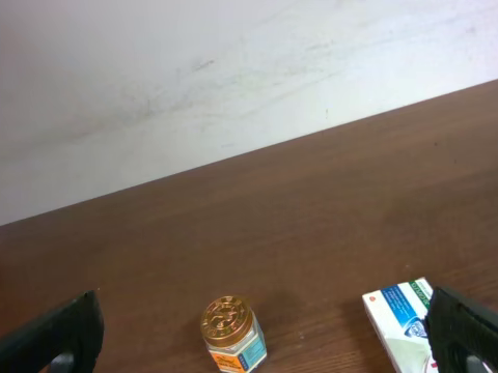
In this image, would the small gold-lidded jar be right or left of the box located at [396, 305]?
left
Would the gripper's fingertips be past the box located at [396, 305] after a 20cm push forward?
yes
